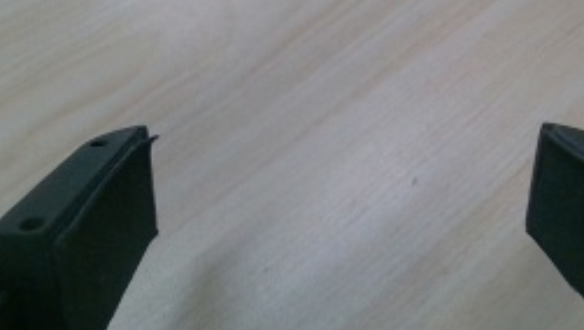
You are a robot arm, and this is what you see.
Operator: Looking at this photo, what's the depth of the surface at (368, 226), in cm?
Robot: Approximately 13.6 cm.
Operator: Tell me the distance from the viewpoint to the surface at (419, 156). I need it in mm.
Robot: The depth is 144 mm.
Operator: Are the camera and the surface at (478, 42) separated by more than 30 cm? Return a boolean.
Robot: False
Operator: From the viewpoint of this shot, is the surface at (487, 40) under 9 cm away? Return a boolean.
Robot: False
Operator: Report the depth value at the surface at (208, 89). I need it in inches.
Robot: Depth: 6.2 in.
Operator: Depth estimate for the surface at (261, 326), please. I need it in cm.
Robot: Maybe 12.6 cm.
